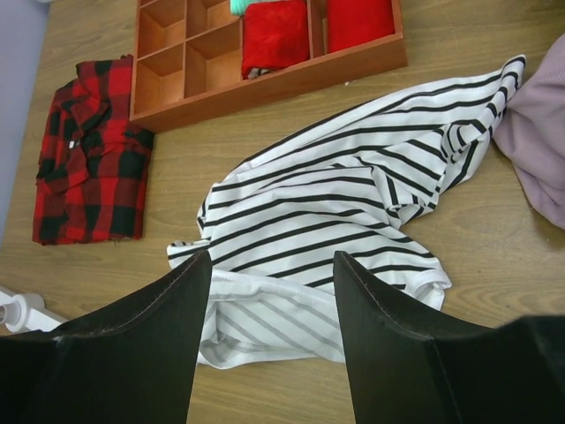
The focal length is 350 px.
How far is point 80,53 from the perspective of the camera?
61.0 cm

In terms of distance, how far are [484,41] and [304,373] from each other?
1.235ft

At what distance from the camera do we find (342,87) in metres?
0.389

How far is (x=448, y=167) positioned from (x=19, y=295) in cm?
62.1

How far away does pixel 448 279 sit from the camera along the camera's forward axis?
300 millimetres

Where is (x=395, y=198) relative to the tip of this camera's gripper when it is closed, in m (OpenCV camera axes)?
(0.105, -0.034, 0.161)

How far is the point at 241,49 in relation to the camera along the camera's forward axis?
39.6cm

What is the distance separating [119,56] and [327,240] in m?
0.480

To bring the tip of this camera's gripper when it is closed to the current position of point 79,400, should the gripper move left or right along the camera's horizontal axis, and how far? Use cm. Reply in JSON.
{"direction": "left", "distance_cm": 2.9}

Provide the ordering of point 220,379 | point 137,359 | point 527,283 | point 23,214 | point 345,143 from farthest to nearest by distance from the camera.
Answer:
point 23,214 → point 220,379 → point 345,143 → point 527,283 → point 137,359

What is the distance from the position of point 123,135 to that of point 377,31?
1.156 feet

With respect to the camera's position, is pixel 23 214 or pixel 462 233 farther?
pixel 23 214

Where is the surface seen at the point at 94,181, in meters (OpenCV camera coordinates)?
(-0.275, -0.047, 0.495)

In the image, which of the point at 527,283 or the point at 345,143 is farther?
the point at 345,143

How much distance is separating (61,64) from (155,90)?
27.9cm

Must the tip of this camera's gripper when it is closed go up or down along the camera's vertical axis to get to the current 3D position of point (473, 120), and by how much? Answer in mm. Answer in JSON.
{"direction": "up", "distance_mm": 97}

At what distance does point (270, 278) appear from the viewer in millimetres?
343

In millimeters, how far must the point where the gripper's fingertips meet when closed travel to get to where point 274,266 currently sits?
204

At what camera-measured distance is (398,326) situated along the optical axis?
7.0cm

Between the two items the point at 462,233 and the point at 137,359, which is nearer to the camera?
the point at 137,359

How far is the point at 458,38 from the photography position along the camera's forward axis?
345 mm

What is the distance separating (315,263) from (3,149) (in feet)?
2.192

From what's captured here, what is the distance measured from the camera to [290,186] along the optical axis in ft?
1.079

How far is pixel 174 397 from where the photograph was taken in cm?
9.9

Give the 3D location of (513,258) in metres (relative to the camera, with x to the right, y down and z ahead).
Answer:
(0.197, 0.038, 0.296)

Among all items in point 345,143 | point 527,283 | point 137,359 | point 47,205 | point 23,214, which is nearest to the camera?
point 137,359

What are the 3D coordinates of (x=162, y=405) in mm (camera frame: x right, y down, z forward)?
(-32, 51, 91)
